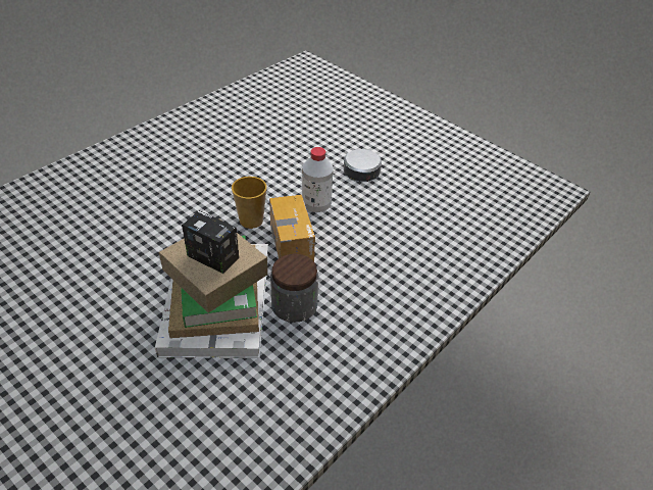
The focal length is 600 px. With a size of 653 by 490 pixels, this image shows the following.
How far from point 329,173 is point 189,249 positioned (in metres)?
0.359

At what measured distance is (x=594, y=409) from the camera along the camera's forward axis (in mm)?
1792

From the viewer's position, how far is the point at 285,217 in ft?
3.786

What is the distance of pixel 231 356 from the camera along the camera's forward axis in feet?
3.318

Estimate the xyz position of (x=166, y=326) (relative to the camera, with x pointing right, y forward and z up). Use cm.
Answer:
(-26.6, 101.9, -13.5)

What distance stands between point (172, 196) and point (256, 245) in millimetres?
257

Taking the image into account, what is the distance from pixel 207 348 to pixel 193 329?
39mm

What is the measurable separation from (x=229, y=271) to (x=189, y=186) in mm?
403

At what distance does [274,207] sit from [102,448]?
0.514 metres

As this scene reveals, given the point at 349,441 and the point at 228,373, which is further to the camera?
the point at 228,373

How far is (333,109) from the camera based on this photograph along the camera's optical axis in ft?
5.144

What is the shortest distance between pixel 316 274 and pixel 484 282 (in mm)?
345

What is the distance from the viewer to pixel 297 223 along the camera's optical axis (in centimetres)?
114.5

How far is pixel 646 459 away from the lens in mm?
1681

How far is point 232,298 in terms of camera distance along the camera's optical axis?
1.003 m

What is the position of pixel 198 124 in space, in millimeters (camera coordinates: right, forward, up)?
(-313, 1495, 296)

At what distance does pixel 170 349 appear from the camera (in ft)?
3.265

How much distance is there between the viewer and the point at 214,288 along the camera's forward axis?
959 mm

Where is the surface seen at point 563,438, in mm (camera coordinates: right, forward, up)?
(687, 1722, -561)
